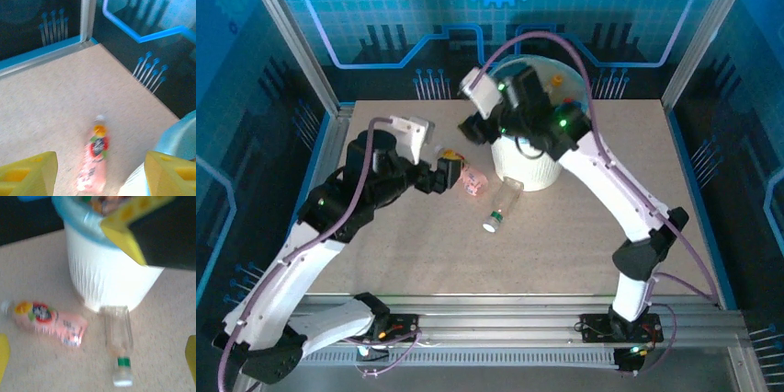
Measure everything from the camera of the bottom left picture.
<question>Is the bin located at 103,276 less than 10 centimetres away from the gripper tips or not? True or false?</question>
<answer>false</answer>
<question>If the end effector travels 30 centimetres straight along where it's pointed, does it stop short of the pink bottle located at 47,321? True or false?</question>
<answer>false</answer>
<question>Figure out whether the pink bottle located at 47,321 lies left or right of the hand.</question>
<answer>Left, as far as I can tell.</answer>
